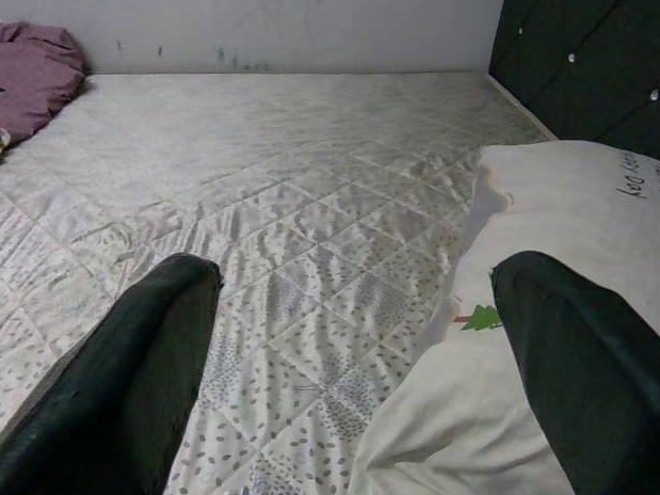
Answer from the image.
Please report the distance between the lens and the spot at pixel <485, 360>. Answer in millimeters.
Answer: about 381 mm
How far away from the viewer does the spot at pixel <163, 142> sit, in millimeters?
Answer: about 949 mm
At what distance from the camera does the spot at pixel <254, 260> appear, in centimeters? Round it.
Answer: about 65 cm
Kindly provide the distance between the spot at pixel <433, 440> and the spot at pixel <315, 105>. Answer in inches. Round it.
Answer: about 36 in
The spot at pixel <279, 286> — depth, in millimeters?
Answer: about 610 mm
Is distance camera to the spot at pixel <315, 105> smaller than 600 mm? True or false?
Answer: false
